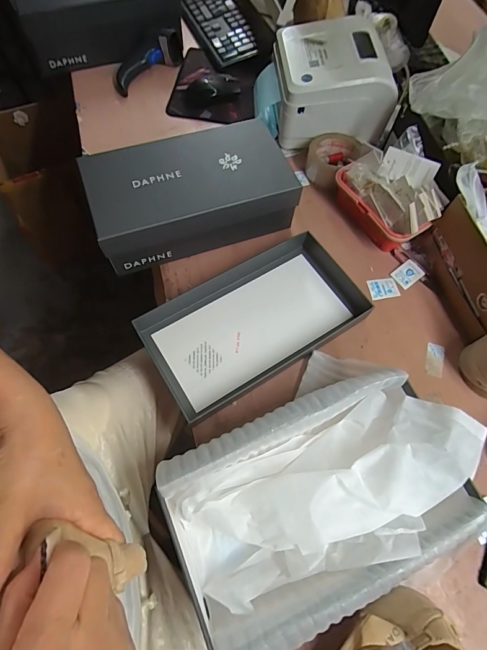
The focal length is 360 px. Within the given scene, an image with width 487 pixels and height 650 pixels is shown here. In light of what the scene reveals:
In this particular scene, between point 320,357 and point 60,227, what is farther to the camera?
point 60,227

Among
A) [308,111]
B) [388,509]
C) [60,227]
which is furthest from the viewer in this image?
[60,227]

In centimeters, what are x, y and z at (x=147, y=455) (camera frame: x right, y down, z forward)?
(-13.2, 18.0, 48.9)

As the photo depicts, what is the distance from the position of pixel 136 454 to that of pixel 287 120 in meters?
0.591

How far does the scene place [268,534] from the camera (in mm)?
348

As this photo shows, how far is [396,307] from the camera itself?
546mm

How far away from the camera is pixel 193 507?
0.346 meters

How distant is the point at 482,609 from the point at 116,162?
0.724 m

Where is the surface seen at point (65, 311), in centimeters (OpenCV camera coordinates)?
(-62.2, -4.9, 124.5)

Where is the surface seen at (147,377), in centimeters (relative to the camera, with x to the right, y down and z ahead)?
(-14.2, 7.8, 52.6)

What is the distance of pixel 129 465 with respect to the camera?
1.529 ft

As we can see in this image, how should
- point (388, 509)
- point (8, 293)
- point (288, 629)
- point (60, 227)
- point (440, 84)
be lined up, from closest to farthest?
1. point (288, 629)
2. point (388, 509)
3. point (440, 84)
4. point (60, 227)
5. point (8, 293)

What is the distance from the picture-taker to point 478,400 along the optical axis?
48.9 centimetres

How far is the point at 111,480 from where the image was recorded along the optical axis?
440 millimetres

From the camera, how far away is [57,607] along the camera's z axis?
0.181 metres

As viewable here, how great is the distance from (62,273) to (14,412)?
1.210 metres

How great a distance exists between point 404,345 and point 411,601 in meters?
0.308

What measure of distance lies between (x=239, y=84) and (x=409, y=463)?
0.732 metres

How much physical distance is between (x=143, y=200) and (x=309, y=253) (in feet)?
0.871

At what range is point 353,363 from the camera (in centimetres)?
48.3

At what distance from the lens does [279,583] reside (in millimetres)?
358

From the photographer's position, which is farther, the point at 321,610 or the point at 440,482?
the point at 440,482

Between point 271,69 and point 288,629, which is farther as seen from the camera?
point 271,69
